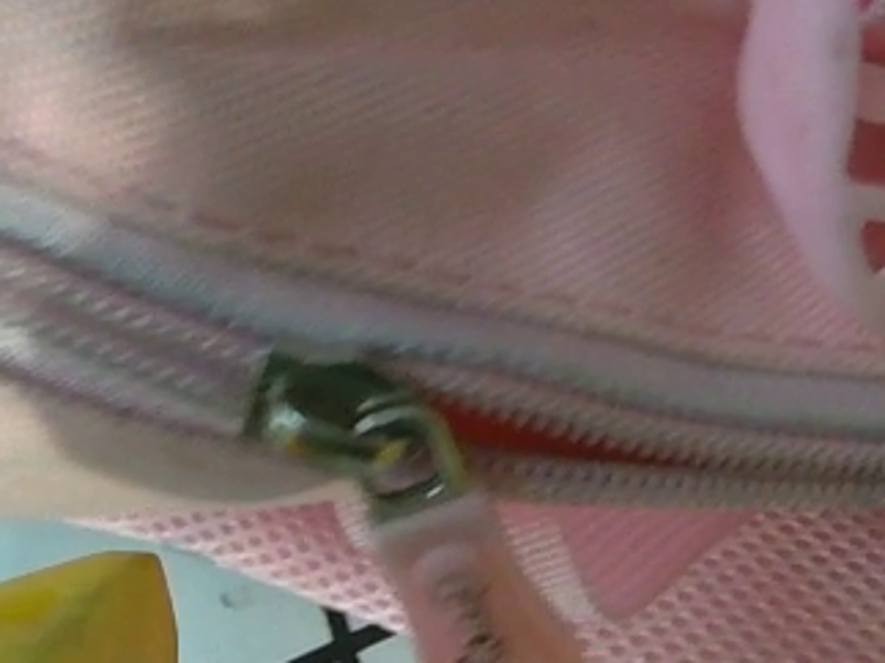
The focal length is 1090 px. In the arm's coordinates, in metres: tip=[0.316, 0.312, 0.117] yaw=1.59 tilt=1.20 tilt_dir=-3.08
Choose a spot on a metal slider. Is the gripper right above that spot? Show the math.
Metal slider: pixel (330, 412)
Spot straight below the gripper: (530, 602)
Gap right in the picture ~ -0.012 m
Gap up in the picture ~ 0.005 m
Picture right, in the arm's axes = (cos(yaw), sin(yaw)) = (cos(1.59), sin(1.59)) = (-0.019, 1.000)
Picture up, in the arm's axes = (-sin(yaw), cos(yaw)) = (-1.000, -0.019)
Move = gap right * picture right + gap up * picture up = -0.012 * (-0.019, 1.000) + 0.005 * (-1.000, -0.019) = (-0.005, -0.012) m
Goal = tip + move = (0.316, 0.312) + (-0.005, -0.012) = (0.311, 0.300) m
Length of the move = sqrt((-0.005)**2 + (-0.012)**2) = 0.013 m
Lined up (within 0.02 m)? 0.013 < 0.02, so yes
